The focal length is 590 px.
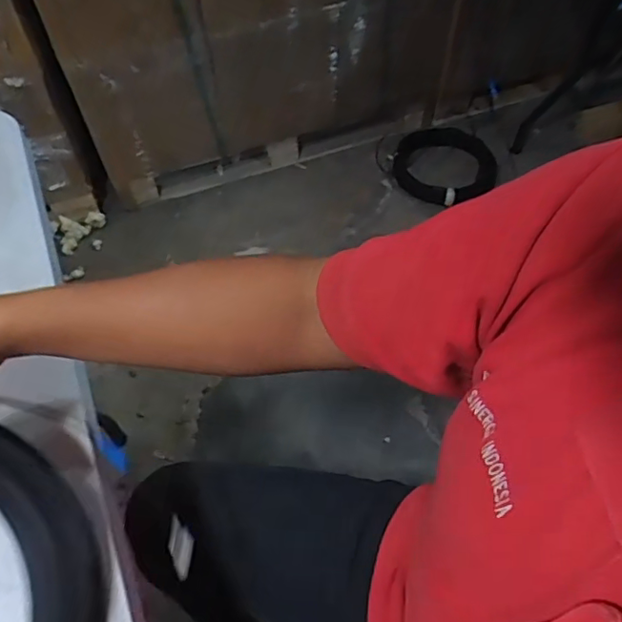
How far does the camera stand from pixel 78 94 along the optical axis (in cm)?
140.0

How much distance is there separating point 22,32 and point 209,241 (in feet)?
2.09

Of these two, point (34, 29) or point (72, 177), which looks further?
point (72, 177)

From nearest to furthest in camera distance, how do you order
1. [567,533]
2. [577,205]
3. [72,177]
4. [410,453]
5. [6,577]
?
[567,533], [577,205], [6,577], [410,453], [72,177]

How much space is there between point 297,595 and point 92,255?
1288 mm

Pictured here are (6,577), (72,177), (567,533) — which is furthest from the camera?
(72,177)

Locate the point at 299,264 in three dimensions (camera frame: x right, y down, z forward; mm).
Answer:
(-9, -35, 449)

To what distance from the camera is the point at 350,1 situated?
4.605ft

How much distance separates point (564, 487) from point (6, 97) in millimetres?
1462

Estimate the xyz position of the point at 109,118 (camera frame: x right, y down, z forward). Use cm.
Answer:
(-50.3, -47.9, 146.1)

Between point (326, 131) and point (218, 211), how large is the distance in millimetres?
410

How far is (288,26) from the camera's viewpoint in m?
1.42

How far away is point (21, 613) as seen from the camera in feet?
1.41

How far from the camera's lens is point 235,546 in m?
0.58

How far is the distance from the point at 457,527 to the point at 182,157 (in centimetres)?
145.3

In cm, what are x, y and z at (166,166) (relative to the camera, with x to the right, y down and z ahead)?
(-40.3, -40.3, 163.2)

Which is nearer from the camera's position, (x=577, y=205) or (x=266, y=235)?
(x=577, y=205)

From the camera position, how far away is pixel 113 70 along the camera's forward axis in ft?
4.61

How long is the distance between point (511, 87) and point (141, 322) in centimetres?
175.0

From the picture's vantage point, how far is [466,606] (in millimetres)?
322

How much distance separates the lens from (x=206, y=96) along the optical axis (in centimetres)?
149.3

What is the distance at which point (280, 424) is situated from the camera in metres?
1.29

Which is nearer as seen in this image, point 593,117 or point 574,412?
point 574,412
